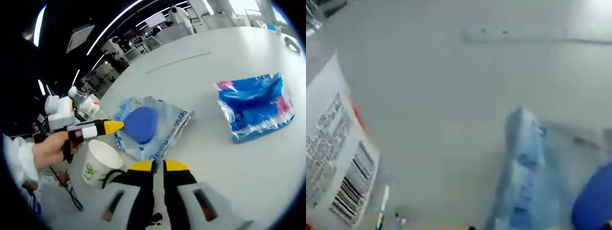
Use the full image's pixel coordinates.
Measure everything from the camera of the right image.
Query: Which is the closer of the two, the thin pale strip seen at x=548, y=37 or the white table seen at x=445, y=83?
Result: The white table sits closer.
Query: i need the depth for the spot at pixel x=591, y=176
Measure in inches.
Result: Estimated at 5.0 inches.
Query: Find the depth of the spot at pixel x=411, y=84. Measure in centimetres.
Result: The spot at pixel x=411, y=84 sits about 25.0 centimetres away.
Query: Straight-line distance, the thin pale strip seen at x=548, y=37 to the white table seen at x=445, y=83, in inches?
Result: Looks like 7.4 inches.
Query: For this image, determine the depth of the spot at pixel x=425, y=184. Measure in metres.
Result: It's about 0.155 metres away.
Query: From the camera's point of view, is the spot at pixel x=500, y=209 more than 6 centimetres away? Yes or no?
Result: Yes
